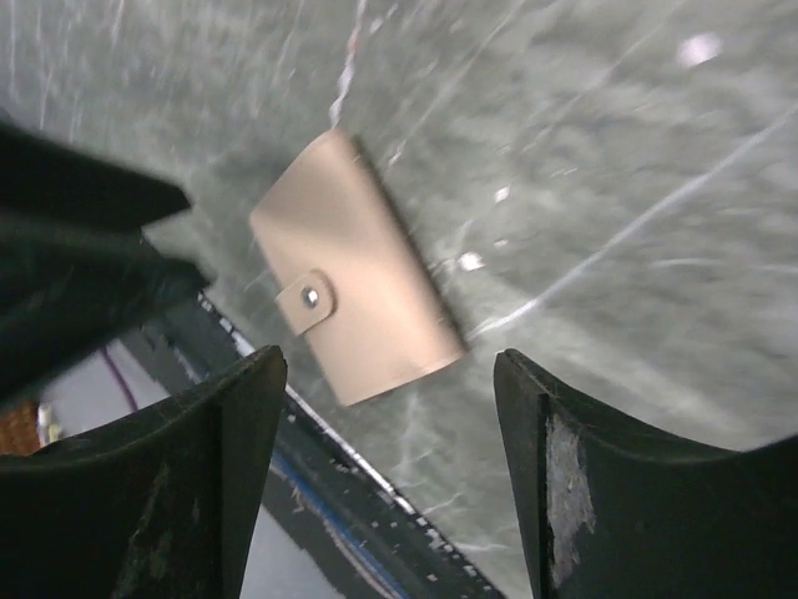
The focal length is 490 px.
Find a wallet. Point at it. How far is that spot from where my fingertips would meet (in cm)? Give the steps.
Where the fingertips would meet: pixel (398, 351), depth ≈ 14.9 cm
Wallet: pixel (358, 296), depth ≈ 20.6 cm
Ahead = object depth - fingertip depth = 20.6 - 14.9 = 5.7 cm
Right of the fingertips ≈ -1.8 cm
Down from the fingertips ≈ -1.7 cm
Distance = √(ahead² + right² + down²) = √(5.7² + (-1.8)² + (-1.7)²) = 6.2 cm
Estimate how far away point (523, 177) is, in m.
0.165
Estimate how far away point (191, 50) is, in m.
0.258
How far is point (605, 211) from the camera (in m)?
0.152
